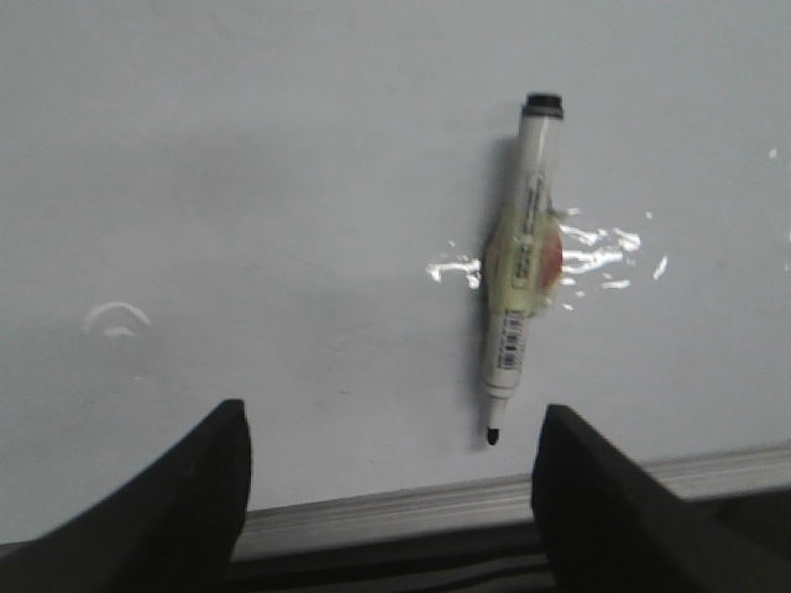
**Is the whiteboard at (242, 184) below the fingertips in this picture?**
no

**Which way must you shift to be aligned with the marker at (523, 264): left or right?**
right

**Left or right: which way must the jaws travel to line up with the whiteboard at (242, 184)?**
left

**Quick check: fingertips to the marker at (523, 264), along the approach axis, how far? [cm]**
11.3 centimeters

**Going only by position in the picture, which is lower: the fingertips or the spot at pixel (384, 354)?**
the fingertips

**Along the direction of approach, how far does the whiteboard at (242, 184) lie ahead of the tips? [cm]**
14.5 centimeters

